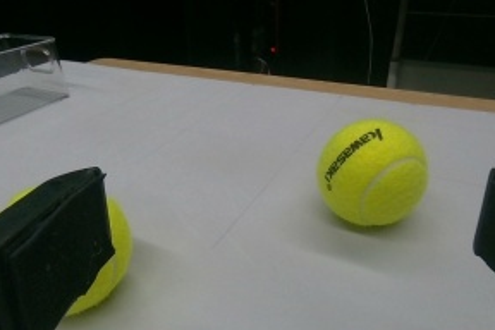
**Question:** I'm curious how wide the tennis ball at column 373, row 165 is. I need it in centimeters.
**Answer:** about 6.3 centimeters

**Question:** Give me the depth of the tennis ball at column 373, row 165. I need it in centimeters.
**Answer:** about 20.6 centimeters

